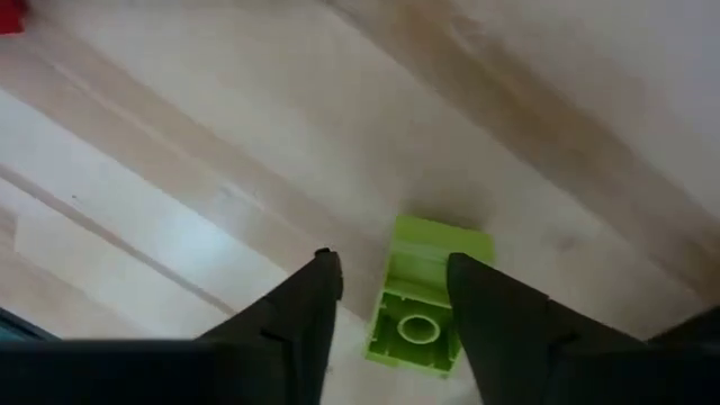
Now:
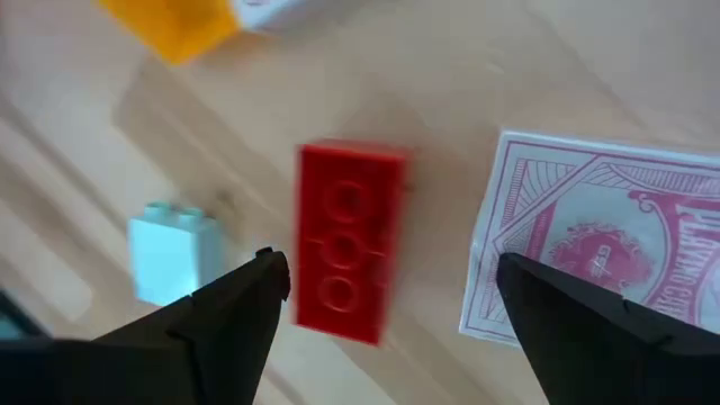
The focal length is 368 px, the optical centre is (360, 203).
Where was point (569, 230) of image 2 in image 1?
out of view
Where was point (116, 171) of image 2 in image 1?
out of view
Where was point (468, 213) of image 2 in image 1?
out of view
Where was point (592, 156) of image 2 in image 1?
out of view
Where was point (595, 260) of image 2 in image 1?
out of view
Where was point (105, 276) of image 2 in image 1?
out of view
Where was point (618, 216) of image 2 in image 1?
out of view
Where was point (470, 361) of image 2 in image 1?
[154, 80]
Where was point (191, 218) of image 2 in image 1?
out of view
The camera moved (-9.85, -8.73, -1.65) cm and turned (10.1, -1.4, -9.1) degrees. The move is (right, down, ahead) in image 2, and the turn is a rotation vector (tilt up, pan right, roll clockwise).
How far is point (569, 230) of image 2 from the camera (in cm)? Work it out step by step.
In image 1: out of view, so can't triangulate
Estimated depth ≈ 11.5 cm
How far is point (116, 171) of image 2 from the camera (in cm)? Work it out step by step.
In image 1: out of view, so can't triangulate
Estimated depth ≈ 15.6 cm
